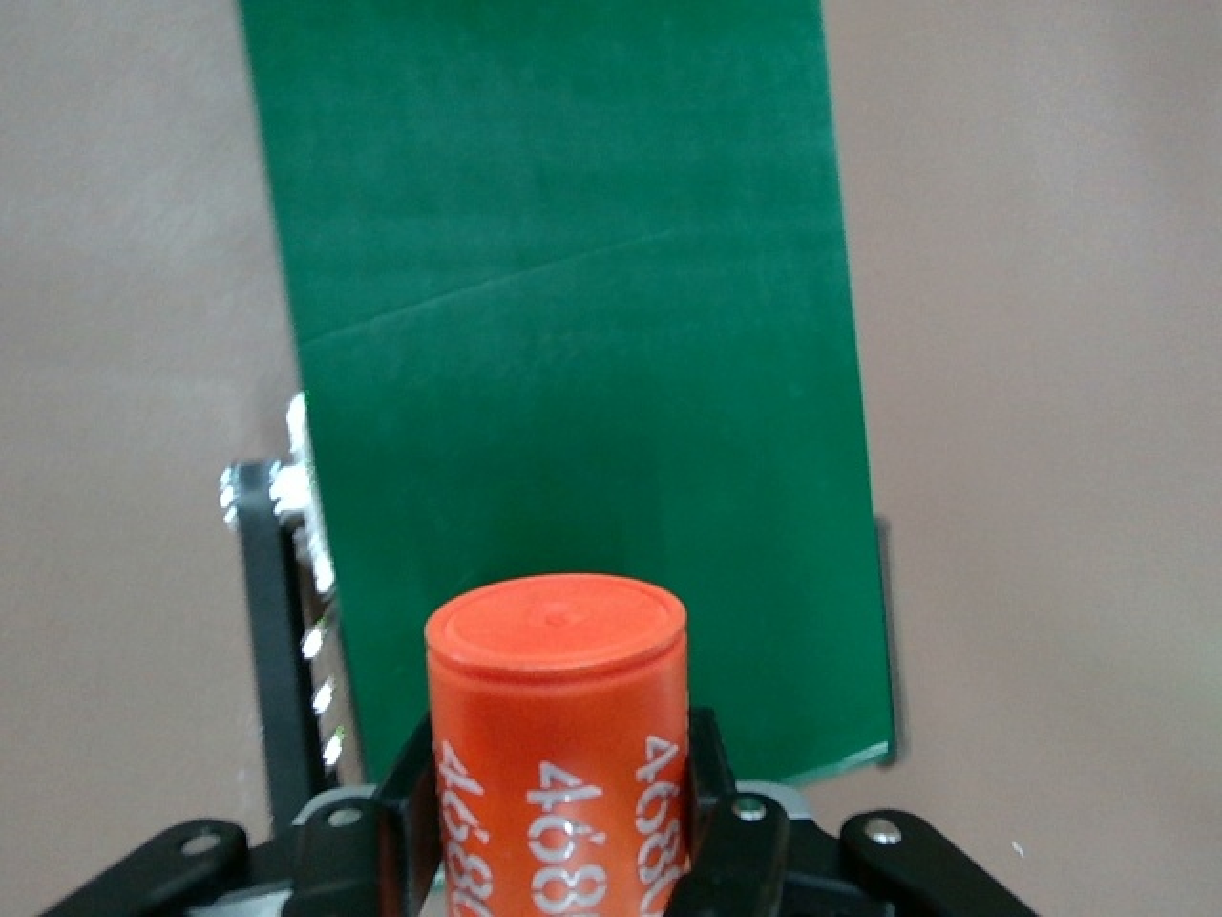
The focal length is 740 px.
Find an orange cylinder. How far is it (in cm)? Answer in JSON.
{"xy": [558, 673], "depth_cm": 10.6}
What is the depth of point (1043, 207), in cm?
31.0
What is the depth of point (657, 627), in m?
0.120
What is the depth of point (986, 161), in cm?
30.2
